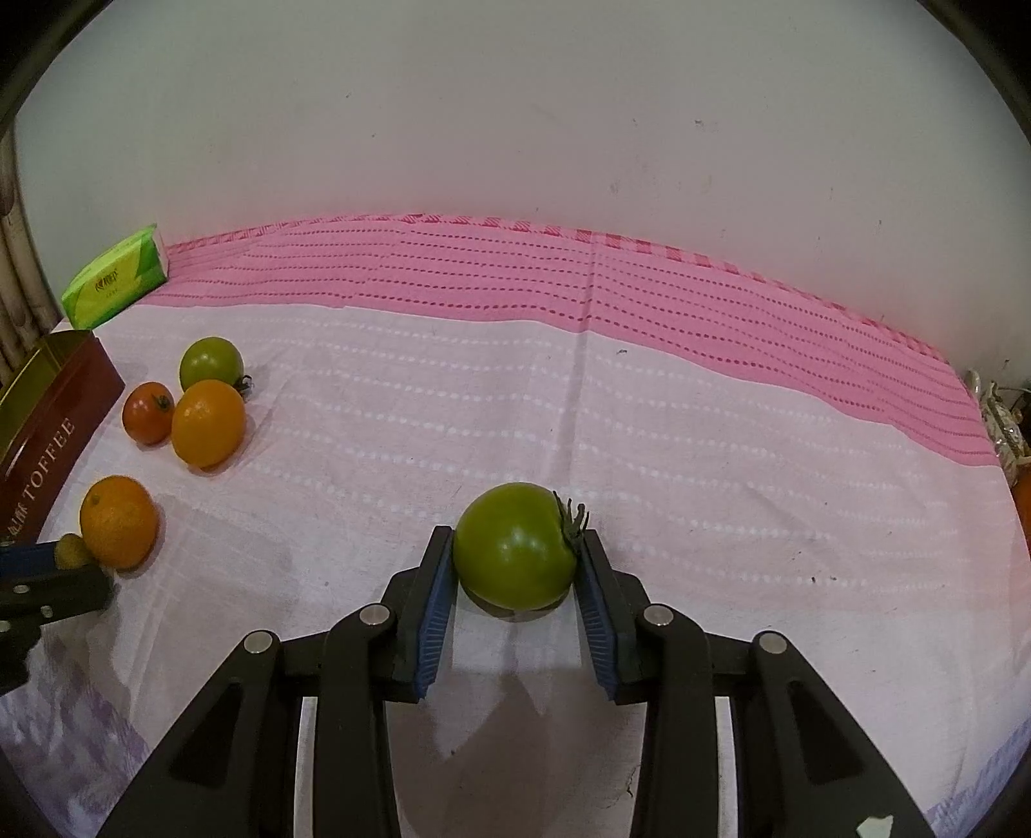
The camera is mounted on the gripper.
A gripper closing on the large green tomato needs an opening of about 3.3 centimeters.
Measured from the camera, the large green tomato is 9.3 centimeters away.
